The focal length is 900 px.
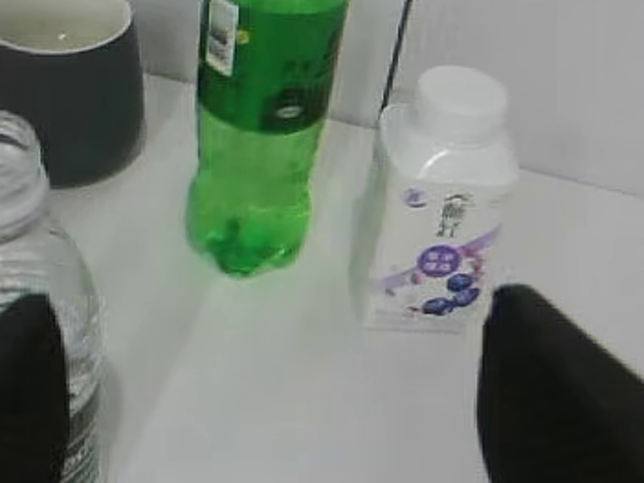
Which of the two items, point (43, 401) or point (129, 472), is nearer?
point (43, 401)

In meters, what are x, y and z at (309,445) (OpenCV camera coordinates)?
(-0.005, 0.079, 0.357)

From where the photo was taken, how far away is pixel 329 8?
0.341 metres

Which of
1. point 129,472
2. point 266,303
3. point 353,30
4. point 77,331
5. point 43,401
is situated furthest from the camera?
point 353,30

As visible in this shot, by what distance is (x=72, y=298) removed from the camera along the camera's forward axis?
250 millimetres

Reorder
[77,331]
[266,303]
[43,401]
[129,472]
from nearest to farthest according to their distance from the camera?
[43,401] < [77,331] < [129,472] < [266,303]

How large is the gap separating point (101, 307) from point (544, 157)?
0.264 metres

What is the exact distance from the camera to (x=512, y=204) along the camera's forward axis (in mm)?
490

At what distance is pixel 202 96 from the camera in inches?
14.73

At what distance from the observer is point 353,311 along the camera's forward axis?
411 mm

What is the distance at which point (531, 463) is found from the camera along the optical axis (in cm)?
10.4

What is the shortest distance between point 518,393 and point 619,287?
36.6cm

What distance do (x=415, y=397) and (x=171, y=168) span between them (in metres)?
0.182

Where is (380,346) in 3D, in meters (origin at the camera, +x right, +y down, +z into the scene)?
(0.025, 0.045, 0.397)

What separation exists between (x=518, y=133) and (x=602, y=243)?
0.257 feet

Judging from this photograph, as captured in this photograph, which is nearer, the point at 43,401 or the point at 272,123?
the point at 43,401

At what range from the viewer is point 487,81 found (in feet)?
1.166

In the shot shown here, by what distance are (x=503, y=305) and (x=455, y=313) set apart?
290mm

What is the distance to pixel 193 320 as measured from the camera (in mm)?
394

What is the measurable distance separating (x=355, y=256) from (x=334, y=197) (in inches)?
2.35

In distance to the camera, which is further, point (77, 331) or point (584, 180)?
point (584, 180)

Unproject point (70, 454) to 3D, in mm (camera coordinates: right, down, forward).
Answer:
(-77, 65, 280)

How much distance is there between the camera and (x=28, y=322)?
0.352 ft
